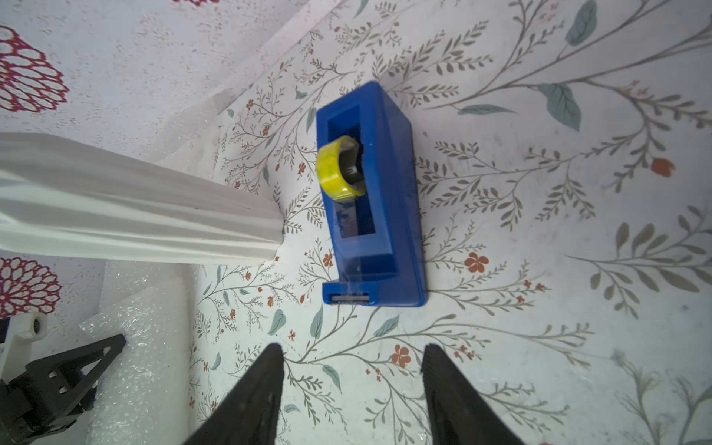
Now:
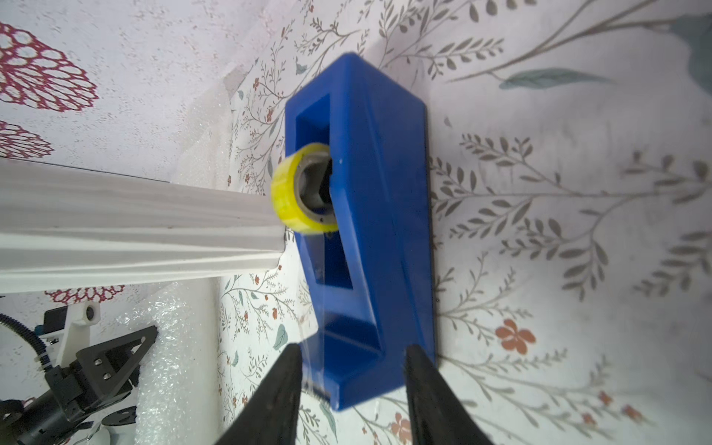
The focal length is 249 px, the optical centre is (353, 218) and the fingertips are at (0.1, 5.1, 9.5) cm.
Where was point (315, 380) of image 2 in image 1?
[353, 289]
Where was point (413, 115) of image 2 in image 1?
[405, 127]
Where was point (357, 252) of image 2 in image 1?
[380, 205]
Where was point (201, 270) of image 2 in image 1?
[213, 253]
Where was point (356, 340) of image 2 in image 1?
[375, 272]
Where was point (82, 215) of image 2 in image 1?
[127, 187]
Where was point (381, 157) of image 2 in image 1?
[392, 147]
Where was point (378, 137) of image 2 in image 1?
[390, 134]
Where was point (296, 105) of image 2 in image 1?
[330, 112]
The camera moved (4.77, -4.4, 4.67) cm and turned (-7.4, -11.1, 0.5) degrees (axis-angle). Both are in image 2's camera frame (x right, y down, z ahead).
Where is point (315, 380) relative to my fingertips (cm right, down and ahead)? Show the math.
Match in image 1: (353, 289)
Lens distortion: small
With the camera's turn undone = (353, 289) rotated by (7.4, 11.1, -0.5) degrees = (402, 256)
Parallax in y = 256 - 380 = -124 px
Pixels from centre = 256 - 218 = 38 px
Depth = (focal length · move down - pixels from centre · move ahead) / parallax = (249 · (-4.4) - 38 · 4.67) / (-124) = (-1095.6 - 177.46) / (-124) = -1273.06 / (-124) = 10.3 cm
Right of the camera ≈ -1.6 cm
Down from the camera ≈ 6.3 cm
From the fingertips = (right, down, depth) - fingertips = (-1.6, 6.3, 10.3) - (0.1, 5.1, 9.5) = (-1.7, 1.2, 0.8) cm
Is that point where the fingertips would close? maybe
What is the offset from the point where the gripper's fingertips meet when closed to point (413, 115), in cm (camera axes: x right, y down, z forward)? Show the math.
Match in image 1: (405, 127)
Lens distortion: small
With the camera's turn undone = (405, 127) rotated by (7.4, 11.1, -0.5) degrees = (462, 80)
Parallax in x = 462 - 413 = 49 px
Pixels from centre = 462 - 353 = 109 px
Depth = (focal length · move right - pixels from centre · move ahead) / parallax = (249 · 4.77 - 109 · 4.67) / 49 = (1187.73 - 509.03) / 49 = 678.7 / 49 = 13.9 cm
Right of the camera ≈ 3.4 cm
Down from the camera ≈ -5.4 cm
From the fingertips = (right, down, depth) - fingertips = (3.4, -5.4, 13.9) - (0.1, 5.1, 9.5) = (3.3, -10.5, 4.4) cm
Is that point where the fingertips would close? no
